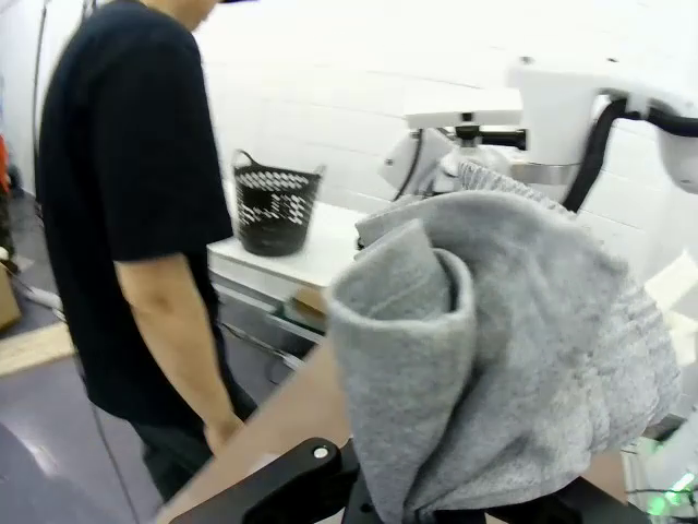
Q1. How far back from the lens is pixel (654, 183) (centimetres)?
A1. 143 cm.

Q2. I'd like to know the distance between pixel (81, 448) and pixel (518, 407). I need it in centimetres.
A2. 162 cm.

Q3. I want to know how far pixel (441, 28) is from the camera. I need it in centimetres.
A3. 155 cm.

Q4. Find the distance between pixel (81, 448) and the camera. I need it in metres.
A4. 1.13 m.

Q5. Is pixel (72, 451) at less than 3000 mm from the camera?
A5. Yes.

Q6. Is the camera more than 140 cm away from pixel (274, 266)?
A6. No.

